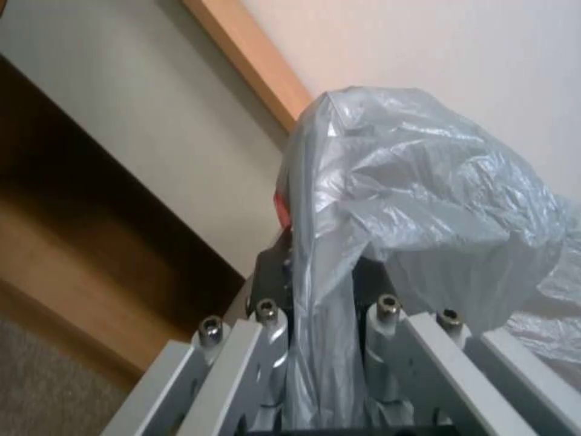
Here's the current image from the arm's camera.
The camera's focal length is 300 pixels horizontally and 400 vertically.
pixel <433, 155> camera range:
6.3 inches
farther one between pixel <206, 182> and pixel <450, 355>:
Pixel <206, 182>
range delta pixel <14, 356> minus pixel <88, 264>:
-3.1 inches
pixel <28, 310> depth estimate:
16.4 inches
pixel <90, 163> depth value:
23.5 inches
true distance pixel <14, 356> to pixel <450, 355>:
22.1 inches
